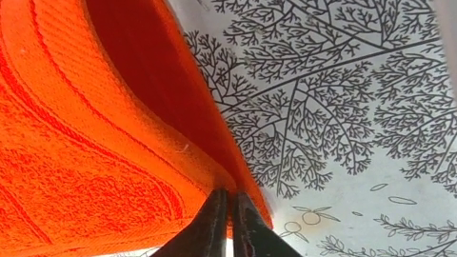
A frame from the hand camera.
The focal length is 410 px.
What's the depth to the orange towel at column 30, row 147 in metres?
=> 0.151 m.
What's the lateral misalignment of the orange towel relative to the jaws in metres?
=> Left by 0.073 m.
